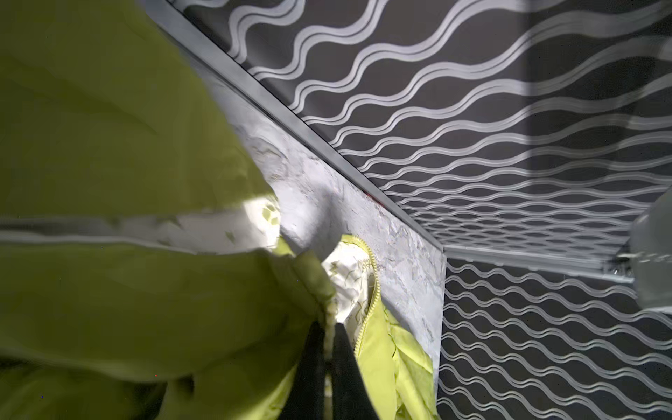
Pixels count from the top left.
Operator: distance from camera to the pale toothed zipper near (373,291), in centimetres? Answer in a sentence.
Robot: Along the camera's viewing axis, the pale toothed zipper near (373,291) is 27.6 centimetres out.
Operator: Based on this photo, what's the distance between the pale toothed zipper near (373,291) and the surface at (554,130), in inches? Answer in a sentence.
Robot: The real-world distance between the pale toothed zipper near (373,291) and the surface at (554,130) is approximately 10.1 inches.
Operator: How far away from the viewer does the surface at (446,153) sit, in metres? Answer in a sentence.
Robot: The camera is separated from the surface at (446,153) by 0.326 metres.
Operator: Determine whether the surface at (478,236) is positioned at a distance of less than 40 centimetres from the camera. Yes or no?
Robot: no
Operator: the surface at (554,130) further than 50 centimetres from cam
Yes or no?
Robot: no
